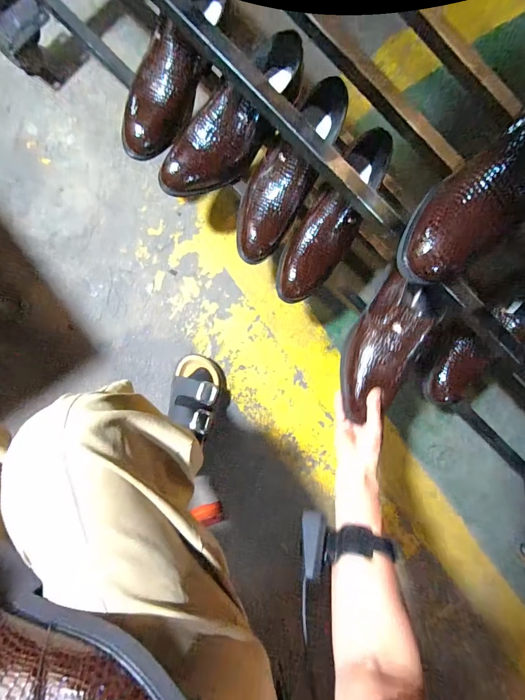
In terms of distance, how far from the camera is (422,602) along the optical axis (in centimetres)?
74.5

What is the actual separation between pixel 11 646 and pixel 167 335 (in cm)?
52.3

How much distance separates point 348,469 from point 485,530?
612 mm

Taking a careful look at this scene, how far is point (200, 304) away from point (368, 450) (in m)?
0.433

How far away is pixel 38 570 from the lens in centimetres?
24.3

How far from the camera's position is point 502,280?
62.5 centimetres

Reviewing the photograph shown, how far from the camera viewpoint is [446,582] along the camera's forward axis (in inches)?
30.16

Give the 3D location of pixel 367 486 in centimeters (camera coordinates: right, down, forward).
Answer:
(13.5, 17.6, 42.7)

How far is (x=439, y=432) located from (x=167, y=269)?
71.0 centimetres

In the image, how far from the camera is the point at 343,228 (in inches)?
20.56

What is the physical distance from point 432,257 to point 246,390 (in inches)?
18.36

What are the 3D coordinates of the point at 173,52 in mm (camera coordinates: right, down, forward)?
(-129, -430, 476)

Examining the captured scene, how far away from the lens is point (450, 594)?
2.507 ft

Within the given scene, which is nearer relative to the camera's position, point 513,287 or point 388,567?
point 388,567

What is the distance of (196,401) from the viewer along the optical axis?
0.620m

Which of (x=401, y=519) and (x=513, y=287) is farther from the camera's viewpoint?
(x=401, y=519)

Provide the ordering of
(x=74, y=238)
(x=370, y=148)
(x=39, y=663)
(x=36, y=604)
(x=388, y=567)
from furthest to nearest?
1. (x=74, y=238)
2. (x=370, y=148)
3. (x=388, y=567)
4. (x=36, y=604)
5. (x=39, y=663)

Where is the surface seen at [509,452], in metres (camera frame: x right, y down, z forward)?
(0.500, 0.207, 0.668)

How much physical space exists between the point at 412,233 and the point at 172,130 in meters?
0.419

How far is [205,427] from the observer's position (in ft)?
2.036

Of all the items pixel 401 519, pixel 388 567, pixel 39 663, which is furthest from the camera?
pixel 401 519

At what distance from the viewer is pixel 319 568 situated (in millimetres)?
372

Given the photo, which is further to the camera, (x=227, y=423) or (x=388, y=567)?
(x=227, y=423)
